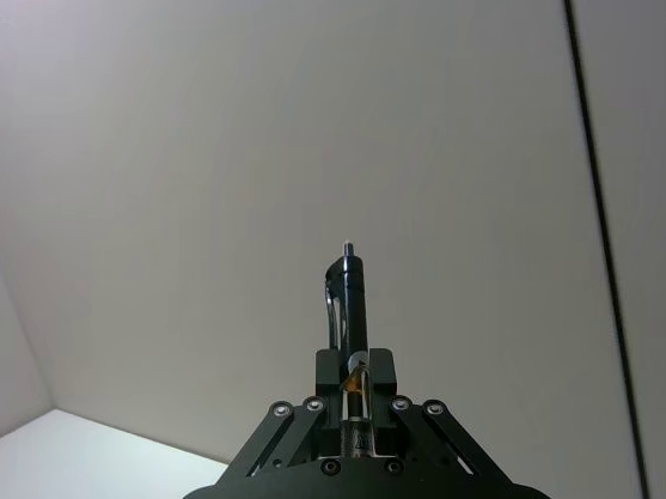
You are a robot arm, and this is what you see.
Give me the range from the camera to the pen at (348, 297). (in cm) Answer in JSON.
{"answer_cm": 17.9}
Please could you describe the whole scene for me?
A black mechanical gripper reaches in from the bottom edge and holds a slim, dark item upright. Behind it is a plain, pale grey surface with a thin dark line running down the right side. A brighter white area shows in the lower left corner.
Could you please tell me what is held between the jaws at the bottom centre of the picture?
It is a dark pen with a clip, pointing upwards.
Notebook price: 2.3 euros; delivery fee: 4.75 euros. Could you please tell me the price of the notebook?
2.3 euros
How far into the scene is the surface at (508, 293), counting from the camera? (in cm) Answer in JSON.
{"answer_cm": 30.4}
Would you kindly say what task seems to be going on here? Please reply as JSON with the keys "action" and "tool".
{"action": "holding an object", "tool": "gripper"}
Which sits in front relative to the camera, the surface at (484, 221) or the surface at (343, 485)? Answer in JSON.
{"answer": "surface at (343, 485)"}
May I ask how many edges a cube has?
Twelve edges
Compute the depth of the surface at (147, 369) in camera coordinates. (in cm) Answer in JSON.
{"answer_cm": 62.0}
